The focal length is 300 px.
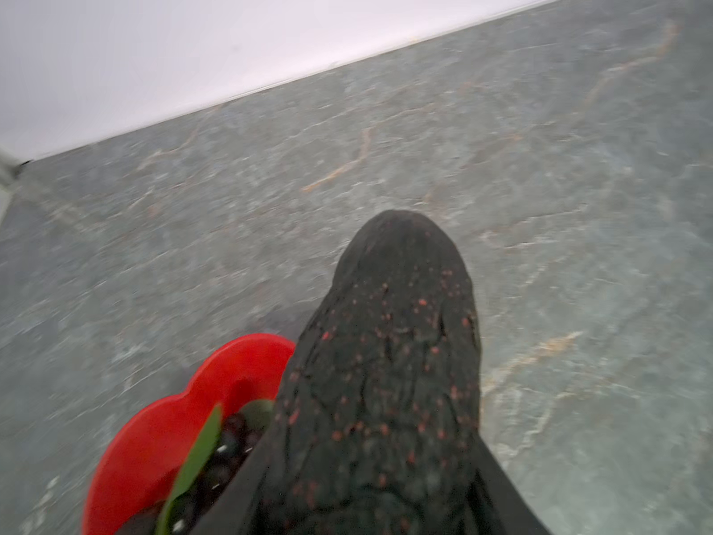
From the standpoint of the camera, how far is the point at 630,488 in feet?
0.618

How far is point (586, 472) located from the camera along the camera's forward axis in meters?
0.195

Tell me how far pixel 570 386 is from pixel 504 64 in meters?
0.358

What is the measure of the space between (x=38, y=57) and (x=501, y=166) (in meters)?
0.566

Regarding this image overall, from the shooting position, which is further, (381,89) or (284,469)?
(381,89)

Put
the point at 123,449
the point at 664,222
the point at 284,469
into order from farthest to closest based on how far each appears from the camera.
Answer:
the point at 664,222, the point at 123,449, the point at 284,469

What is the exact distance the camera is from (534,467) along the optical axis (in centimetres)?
20.1

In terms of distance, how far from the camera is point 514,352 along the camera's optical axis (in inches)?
9.13

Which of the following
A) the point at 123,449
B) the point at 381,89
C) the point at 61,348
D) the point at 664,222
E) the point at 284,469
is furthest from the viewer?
the point at 381,89

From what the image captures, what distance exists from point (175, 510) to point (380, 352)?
0.622ft

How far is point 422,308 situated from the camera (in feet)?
0.236

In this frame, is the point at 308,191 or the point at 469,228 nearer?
the point at 469,228

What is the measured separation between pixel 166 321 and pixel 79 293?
0.121 m

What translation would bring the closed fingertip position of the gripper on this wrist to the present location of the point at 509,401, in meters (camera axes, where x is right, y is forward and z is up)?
(0.111, 0.125, -0.041)

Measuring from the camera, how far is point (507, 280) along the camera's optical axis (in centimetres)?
25.7

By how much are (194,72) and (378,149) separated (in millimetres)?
293

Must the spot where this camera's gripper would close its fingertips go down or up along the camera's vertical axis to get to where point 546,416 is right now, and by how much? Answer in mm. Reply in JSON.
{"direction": "down", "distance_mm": 49}

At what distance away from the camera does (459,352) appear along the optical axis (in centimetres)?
6.7

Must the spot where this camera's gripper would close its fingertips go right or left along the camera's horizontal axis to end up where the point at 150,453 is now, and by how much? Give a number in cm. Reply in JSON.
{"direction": "left", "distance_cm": 14.3}

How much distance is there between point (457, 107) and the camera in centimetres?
35.5

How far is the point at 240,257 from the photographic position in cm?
31.3

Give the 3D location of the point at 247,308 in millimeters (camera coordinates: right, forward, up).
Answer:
(-103, 287, -36)

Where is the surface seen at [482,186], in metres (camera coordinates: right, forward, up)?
(0.128, 0.302, 0.077)

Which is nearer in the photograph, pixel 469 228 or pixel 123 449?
pixel 123 449

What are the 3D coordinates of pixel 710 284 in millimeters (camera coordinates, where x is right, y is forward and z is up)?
(277, 230, -12)

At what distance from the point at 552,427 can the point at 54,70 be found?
650mm

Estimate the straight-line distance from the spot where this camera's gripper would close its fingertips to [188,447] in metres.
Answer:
0.189
